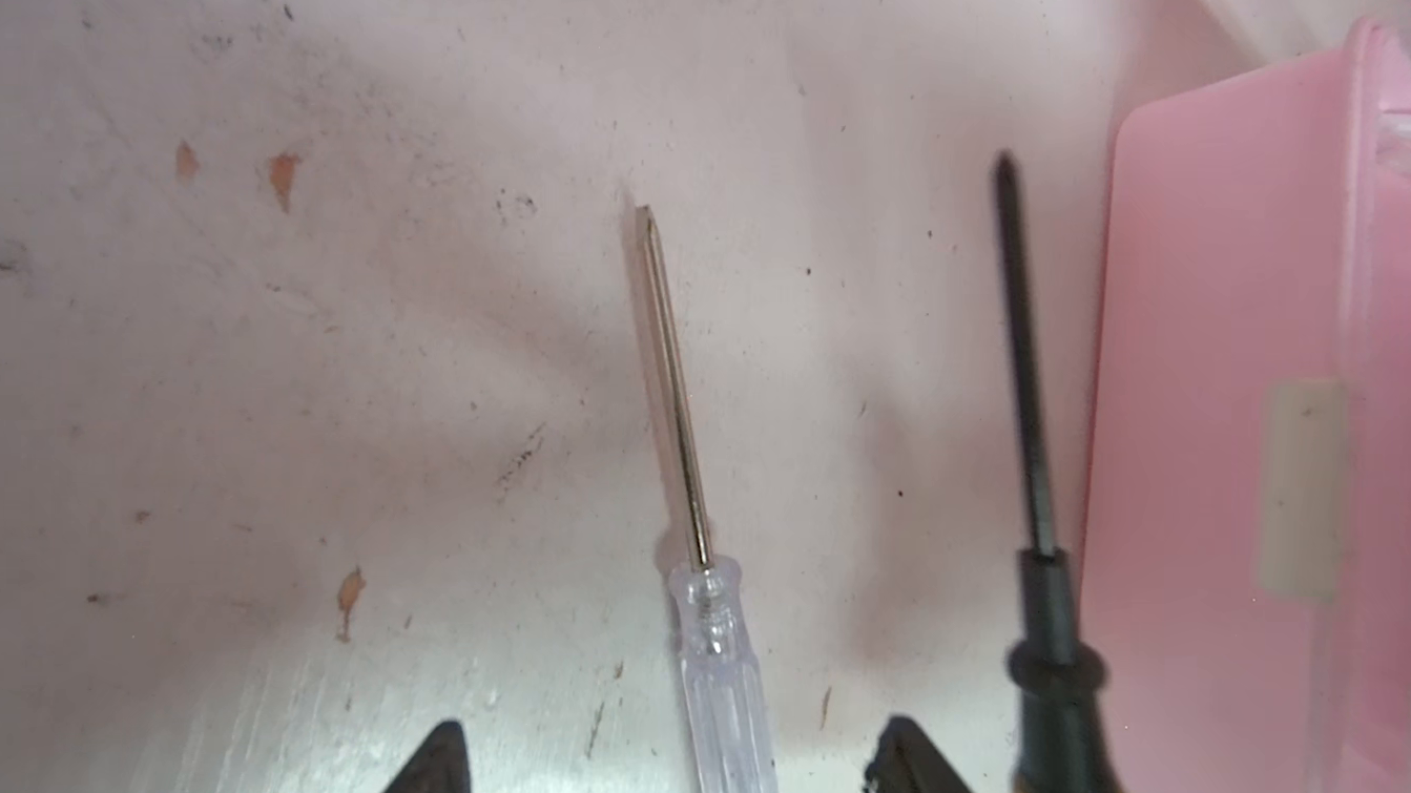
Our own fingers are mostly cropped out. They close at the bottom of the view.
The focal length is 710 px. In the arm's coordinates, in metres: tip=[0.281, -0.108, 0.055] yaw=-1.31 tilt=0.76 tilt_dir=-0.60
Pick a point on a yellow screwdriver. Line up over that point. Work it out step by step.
Yellow screwdriver: at (1060, 731)
Going straight down, the gripper lands at: (513, 658)
Gap right in the picture: about 0.073 m
Gap up in the picture: about -0.008 m
Picture right, in the arm's axes = (cos(yaw), sin(yaw)) = (cos(-1.31), sin(-1.31)) = (0.258, -0.966)
Picture up, in the arm's axes = (-sin(yaw), cos(yaw)) = (0.966, 0.258)
Move = gap right * picture right + gap up * picture up = 0.073 * (0.258, -0.966) + (-0.008) * (0.966, 0.258) = (0.011, -0.073) m
New position = tip + move = (0.281, -0.108) + (0.011, -0.073) = (0.292, -0.181) m
Length of the move = sqrt(0.011^2 + (-0.073)^2) = 0.074 m
Lined up before the move (within 0.02 m)? 0.074 >= 0.02, so no
